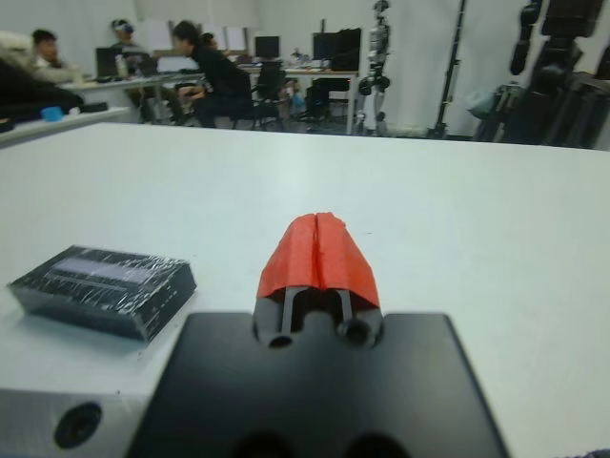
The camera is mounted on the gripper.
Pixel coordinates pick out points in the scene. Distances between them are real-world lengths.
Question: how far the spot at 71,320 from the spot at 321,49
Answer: approx. 10.9 ft

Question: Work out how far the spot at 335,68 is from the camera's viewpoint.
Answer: approx. 9.2 ft

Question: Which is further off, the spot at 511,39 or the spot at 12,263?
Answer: the spot at 511,39

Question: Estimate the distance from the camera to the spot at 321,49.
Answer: approx. 9.2 ft

